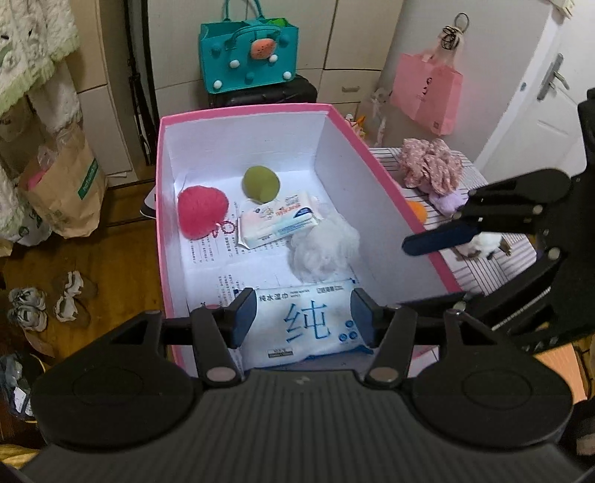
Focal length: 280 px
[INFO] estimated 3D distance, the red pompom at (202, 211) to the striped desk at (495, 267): 41.7 centimetres
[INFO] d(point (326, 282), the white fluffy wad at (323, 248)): 4.3 centimetres
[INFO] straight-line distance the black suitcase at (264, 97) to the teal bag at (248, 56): 14.8 centimetres
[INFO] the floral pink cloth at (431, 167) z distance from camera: 36.6 centimetres
